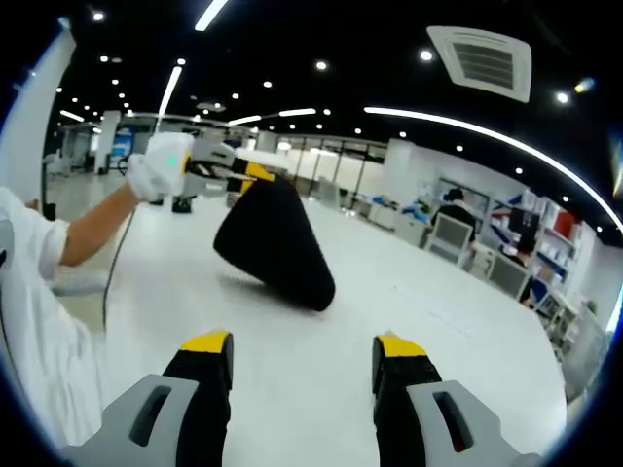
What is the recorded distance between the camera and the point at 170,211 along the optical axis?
614 millimetres

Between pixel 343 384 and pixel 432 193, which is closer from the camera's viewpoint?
pixel 343 384

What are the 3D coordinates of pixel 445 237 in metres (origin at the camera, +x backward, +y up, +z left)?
(-1.882, 0.038, -1.502)

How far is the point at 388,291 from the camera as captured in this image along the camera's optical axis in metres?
0.463

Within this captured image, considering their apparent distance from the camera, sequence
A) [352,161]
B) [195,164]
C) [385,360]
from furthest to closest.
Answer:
[352,161]
[195,164]
[385,360]

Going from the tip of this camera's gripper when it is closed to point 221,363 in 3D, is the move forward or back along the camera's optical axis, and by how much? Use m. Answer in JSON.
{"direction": "back", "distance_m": 0.051}

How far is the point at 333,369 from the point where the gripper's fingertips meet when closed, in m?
0.152

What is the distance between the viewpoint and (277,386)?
189mm

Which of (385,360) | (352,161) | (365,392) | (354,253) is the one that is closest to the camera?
(385,360)

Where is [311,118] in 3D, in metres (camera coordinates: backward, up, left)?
(-4.890, 3.348, -0.131)

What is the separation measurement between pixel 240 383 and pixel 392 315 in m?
0.310

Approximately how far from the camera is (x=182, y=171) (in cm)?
19.1

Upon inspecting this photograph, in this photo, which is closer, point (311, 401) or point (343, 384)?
point (311, 401)

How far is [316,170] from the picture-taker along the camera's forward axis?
5434 millimetres

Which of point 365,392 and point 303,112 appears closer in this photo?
point 365,392

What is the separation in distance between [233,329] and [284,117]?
19.522ft

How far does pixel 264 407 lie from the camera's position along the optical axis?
0.159 meters

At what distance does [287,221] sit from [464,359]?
1.352ft

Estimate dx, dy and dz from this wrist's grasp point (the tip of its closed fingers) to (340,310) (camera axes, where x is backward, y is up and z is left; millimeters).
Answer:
(-227, -70, -48)

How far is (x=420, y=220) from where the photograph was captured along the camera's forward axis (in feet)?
8.380

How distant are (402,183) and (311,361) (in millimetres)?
5203

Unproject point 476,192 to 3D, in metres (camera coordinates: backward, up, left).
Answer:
(-3.328, 1.092, -3.748)

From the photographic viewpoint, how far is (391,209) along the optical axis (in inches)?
109.95

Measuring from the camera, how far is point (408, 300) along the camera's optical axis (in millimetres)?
438

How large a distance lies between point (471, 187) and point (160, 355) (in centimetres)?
524.9

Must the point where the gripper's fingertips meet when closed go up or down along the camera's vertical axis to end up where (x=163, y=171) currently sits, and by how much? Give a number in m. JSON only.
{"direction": "up", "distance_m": 0.129}

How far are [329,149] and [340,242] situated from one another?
515.1 cm
